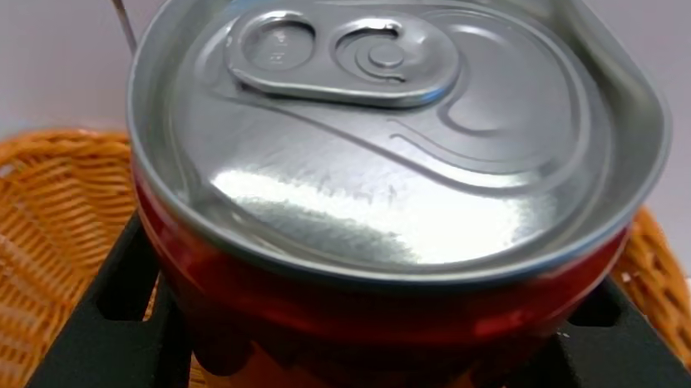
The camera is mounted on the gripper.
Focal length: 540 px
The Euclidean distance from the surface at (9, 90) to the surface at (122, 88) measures 5.6 cm.
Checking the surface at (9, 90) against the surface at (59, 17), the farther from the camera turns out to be the surface at (9, 90).
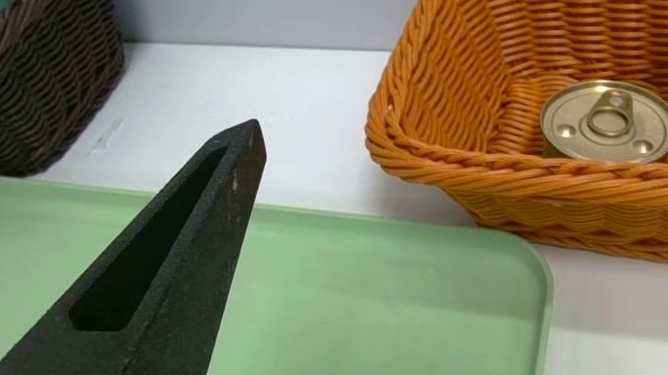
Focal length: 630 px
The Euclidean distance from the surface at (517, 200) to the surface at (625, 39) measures 15.8 cm.
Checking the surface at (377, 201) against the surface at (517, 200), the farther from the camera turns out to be the surface at (377, 201).
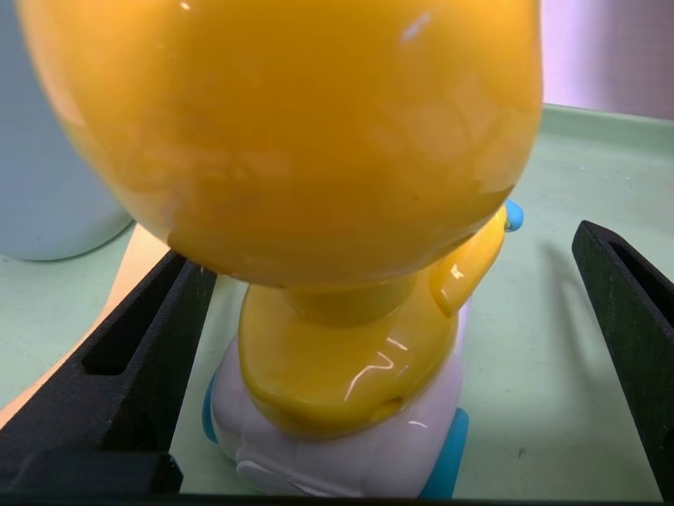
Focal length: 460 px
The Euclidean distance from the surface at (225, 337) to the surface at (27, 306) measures 7.1 cm.
